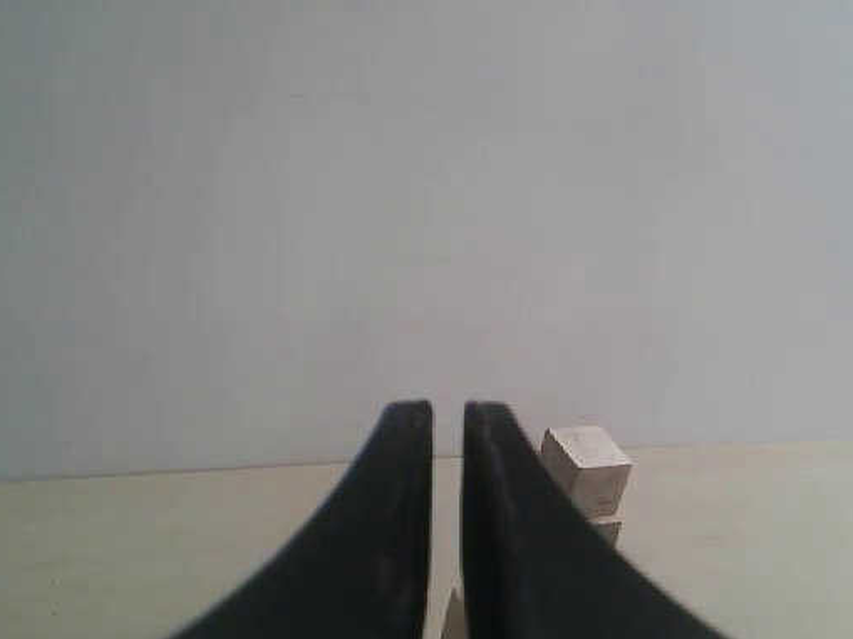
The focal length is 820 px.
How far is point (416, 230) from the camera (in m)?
0.715
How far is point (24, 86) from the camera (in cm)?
57.6
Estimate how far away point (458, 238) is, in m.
0.731
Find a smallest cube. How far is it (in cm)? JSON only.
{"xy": [582, 457], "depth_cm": 50.2}
